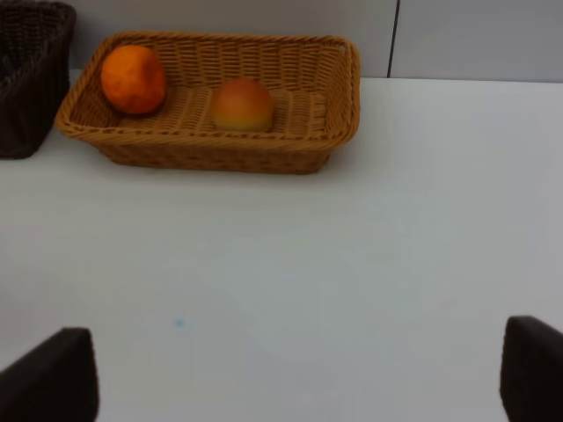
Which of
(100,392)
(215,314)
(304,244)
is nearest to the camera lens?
(100,392)

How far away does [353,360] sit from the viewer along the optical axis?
401 millimetres

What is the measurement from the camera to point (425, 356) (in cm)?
40.1

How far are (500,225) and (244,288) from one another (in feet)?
0.79

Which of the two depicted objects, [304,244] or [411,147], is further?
[411,147]

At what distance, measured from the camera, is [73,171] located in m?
0.56

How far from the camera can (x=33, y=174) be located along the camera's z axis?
1.845ft

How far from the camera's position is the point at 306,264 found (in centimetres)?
46.5

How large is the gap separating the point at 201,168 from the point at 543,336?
1.539 feet

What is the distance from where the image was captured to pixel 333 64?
1.978 feet

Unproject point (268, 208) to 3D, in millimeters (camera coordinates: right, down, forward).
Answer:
(-11, -6, 514)

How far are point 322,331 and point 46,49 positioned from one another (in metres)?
0.40

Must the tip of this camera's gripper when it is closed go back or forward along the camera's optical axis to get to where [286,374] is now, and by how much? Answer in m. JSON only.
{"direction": "forward", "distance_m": 0.276}

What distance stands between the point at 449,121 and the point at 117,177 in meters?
0.37

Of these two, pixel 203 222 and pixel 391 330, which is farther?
pixel 203 222

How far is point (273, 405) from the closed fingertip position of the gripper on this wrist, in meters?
0.28

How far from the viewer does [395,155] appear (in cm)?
56.2

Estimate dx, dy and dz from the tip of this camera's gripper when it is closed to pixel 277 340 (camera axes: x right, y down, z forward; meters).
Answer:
(-0.006, 0.067, 0.295)

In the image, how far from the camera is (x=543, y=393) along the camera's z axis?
0.336 ft

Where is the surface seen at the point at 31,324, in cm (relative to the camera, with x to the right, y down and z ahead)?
(-20.2, 8.9, 43.4)

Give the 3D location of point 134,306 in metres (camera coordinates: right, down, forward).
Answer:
(-0.121, 0.076, 0.443)

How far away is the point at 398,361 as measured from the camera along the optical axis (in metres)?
0.40

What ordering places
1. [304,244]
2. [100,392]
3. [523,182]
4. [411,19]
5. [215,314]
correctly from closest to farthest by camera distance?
1. [100,392]
2. [215,314]
3. [304,244]
4. [523,182]
5. [411,19]

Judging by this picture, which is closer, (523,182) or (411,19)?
(523,182)

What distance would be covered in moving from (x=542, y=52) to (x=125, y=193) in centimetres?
49.0

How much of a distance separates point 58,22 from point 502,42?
50.5 centimetres

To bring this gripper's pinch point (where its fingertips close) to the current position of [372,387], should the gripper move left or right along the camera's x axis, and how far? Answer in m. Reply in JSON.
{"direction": "right", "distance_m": 0.063}
